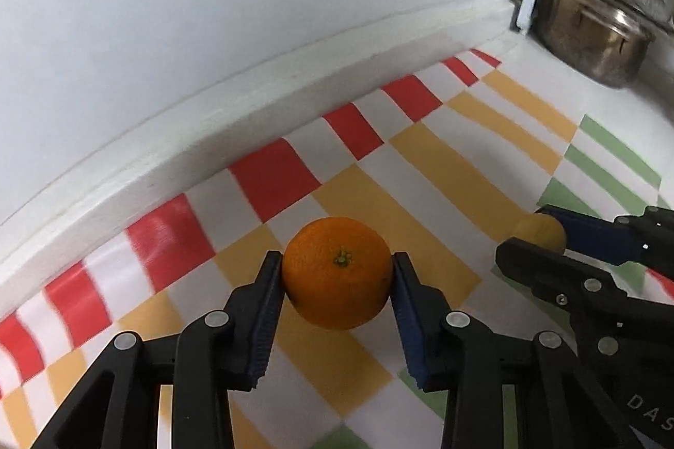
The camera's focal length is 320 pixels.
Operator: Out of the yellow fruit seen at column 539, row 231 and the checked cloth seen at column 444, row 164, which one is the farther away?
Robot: checked cloth
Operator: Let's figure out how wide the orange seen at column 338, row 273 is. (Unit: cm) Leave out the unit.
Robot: 3.9
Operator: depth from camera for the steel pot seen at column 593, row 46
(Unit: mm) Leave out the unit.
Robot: 296
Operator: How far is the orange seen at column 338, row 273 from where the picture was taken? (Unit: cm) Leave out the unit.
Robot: 10.1
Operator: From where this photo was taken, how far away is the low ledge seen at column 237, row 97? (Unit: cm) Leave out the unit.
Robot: 17.8
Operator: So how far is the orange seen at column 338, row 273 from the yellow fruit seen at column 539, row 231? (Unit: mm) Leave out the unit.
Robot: 95
